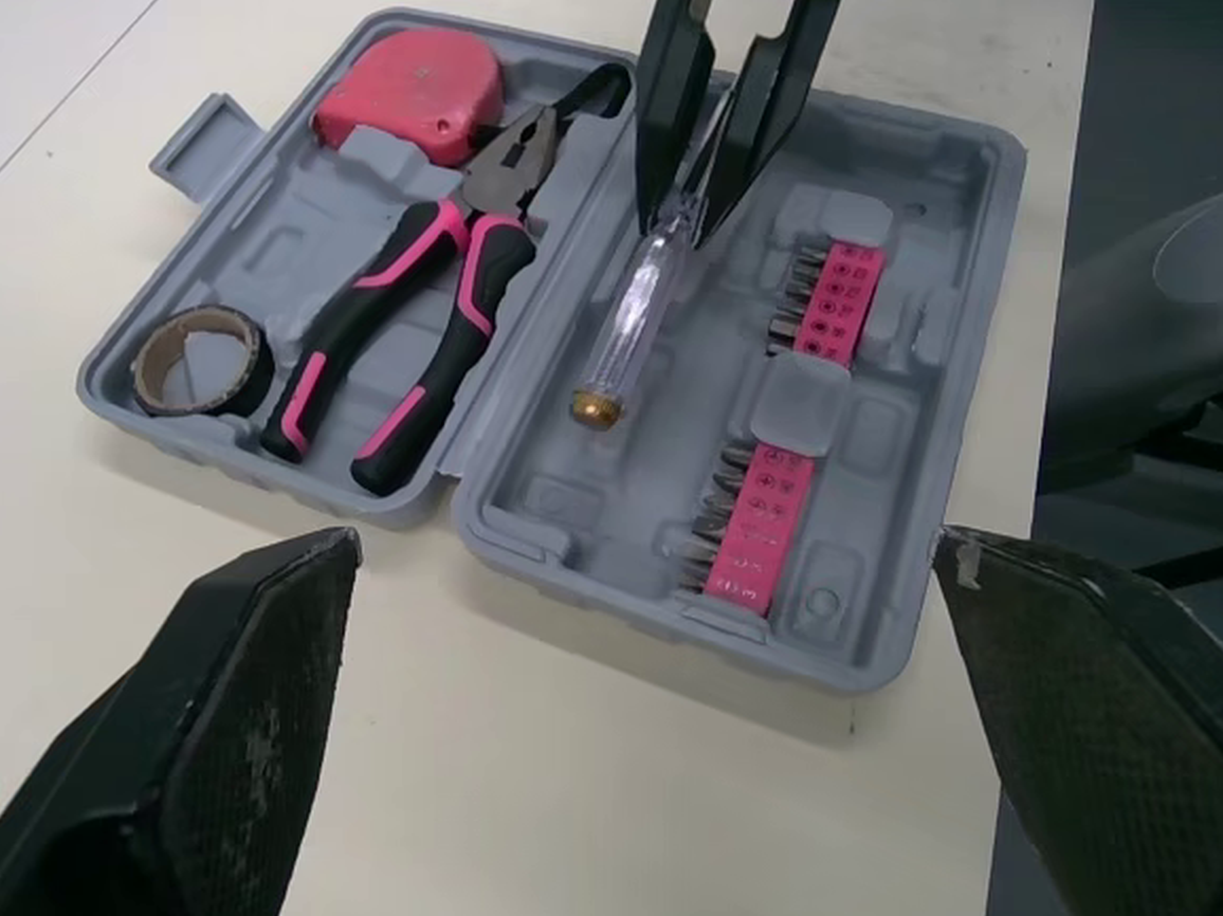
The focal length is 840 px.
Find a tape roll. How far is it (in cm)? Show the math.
Location: (166, 343)
Opposite edges: (136, 360), (271, 360)
Apparent span = 271 − 136 = 135 px
Real span ≈ 4.0 cm
Depth = focal length × real span / apparent span = 840 × 4.0 / 135 = 24.9 cm
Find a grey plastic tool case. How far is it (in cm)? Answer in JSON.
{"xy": [570, 508], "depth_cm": 22.3}
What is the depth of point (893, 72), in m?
0.314
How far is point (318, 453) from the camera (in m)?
0.239
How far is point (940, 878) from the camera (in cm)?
18.7
